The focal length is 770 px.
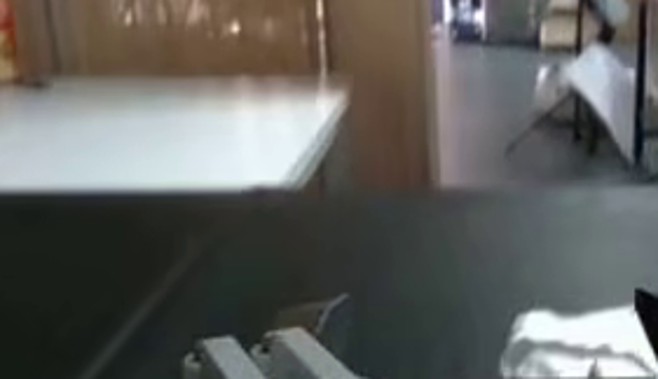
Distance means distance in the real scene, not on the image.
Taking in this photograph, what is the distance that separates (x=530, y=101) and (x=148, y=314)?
4.136 meters

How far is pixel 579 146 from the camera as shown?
3.505 meters

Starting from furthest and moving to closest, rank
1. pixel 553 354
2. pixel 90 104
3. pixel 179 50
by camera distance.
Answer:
pixel 179 50 → pixel 90 104 → pixel 553 354

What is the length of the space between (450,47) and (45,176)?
5.704 m

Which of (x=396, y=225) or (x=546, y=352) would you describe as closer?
(x=546, y=352)

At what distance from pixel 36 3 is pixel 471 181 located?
6.847 feet

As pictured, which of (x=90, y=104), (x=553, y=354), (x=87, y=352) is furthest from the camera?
(x=90, y=104)

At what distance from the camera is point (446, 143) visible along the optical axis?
3.715 m

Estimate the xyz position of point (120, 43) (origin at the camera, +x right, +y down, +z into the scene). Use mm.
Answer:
(-376, -273, 1494)

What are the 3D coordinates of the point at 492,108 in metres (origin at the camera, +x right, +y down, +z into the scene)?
(0.937, -0.458, 4.289)

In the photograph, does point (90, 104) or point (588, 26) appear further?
point (588, 26)

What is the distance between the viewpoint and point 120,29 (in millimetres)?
1486

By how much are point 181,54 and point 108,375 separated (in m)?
1.097

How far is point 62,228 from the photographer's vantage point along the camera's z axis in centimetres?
69.1

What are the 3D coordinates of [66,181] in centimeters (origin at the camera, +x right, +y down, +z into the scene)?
(-25.5, -1.1, 82.4)

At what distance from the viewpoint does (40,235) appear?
0.678m

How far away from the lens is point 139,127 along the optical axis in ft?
3.335

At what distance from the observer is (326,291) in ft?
1.772

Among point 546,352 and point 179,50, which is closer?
point 546,352

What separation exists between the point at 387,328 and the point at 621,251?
0.648ft

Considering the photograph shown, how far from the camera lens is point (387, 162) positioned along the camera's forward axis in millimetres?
1269

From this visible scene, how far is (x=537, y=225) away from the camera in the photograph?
1.998ft

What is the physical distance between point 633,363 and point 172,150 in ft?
2.040
